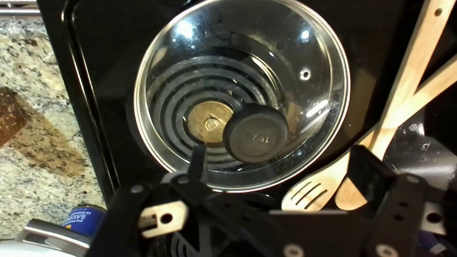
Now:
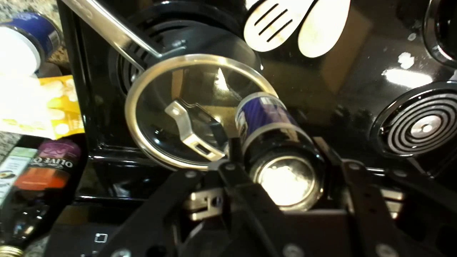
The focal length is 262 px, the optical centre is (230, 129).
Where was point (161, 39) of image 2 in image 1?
hidden
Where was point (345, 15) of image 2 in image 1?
hidden
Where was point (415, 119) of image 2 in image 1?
out of view
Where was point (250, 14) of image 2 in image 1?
[285, 193]
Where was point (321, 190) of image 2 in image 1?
moved
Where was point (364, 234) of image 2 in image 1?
on the gripper
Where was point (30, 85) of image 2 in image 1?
out of view
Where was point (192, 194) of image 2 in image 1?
on the gripper
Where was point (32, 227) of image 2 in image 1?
out of view
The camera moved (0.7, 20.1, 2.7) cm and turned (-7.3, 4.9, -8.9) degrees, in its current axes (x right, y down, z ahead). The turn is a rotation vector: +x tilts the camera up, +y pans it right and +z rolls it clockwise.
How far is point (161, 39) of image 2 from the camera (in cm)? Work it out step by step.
Same point in image 1: hidden, so can't triangulate
Depth ≈ 34.8 cm
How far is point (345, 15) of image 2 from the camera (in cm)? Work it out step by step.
Same point in image 1: hidden, so can't triangulate
Depth ≈ 35.0 cm
